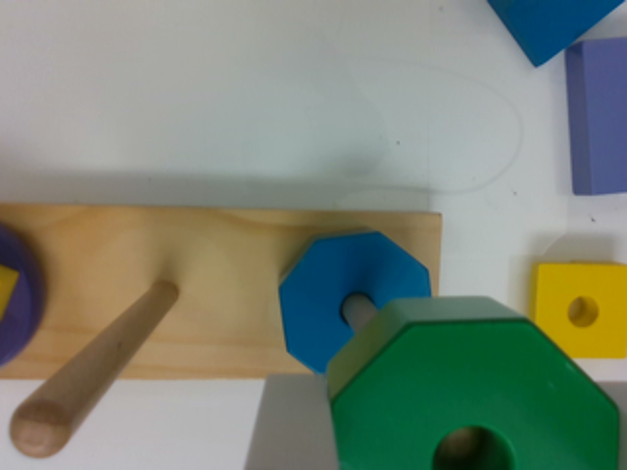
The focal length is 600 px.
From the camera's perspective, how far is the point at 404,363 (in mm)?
105

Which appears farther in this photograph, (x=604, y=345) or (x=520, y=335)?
(x=604, y=345)

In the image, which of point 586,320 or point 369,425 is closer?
point 369,425

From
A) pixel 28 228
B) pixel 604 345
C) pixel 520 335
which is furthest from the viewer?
pixel 604 345

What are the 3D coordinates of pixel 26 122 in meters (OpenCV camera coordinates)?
(-0.145, -0.056, 0.306)

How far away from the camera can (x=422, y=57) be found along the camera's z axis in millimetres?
315

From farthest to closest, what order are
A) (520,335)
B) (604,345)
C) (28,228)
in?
1. (604,345)
2. (28,228)
3. (520,335)

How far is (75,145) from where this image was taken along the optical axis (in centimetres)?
30.8

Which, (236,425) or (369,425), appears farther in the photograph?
(236,425)

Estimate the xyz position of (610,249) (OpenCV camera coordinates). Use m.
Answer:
(0.161, 0.009, 0.330)

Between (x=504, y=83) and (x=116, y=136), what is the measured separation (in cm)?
20.4

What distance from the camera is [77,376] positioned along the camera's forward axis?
15.5 centimetres

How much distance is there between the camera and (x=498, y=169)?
32.3cm

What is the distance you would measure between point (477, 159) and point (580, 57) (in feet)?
0.231

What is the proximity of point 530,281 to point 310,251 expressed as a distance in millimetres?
133

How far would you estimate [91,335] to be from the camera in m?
0.299

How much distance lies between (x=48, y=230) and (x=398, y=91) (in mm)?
189

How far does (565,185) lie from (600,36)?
0.080 metres

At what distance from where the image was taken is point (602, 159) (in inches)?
12.12

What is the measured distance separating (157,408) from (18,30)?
0.206 meters

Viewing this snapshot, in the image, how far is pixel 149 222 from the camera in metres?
0.296

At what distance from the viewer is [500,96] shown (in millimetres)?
320

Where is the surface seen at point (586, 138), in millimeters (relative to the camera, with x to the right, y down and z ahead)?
(139, -49, 310)
